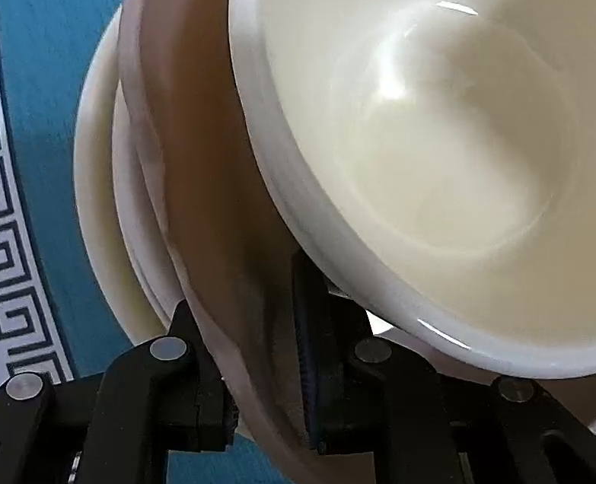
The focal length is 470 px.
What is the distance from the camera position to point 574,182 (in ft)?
0.431

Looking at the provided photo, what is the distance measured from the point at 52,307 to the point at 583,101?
0.649ft

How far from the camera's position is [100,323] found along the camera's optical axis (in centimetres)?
15.7

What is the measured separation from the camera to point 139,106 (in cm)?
8.5

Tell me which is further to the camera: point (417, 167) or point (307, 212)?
point (417, 167)

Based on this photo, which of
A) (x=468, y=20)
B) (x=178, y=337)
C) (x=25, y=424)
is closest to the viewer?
(x=25, y=424)

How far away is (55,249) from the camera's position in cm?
15.6

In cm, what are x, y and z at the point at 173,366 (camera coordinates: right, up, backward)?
(-2.1, -2.2, -7.8)

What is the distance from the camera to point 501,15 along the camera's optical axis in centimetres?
13.0

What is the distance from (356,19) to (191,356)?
101mm

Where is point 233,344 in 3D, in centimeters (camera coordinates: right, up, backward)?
(-1.1, -1.9, -8.2)

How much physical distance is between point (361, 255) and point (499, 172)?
86 millimetres

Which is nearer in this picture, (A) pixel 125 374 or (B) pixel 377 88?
(A) pixel 125 374

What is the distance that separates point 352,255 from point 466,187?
7.9 cm

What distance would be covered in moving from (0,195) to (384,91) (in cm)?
14.4

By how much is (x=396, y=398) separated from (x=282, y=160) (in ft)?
0.141

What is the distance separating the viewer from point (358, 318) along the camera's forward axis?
0.091 metres

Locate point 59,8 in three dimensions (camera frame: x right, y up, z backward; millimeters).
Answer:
(-100, 94, -159)

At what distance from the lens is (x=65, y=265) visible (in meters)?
0.156

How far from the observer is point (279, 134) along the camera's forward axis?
7.6cm

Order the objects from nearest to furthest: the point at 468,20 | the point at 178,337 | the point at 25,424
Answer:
the point at 25,424
the point at 178,337
the point at 468,20

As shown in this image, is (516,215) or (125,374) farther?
(516,215)

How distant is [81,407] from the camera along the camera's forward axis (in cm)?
7.2
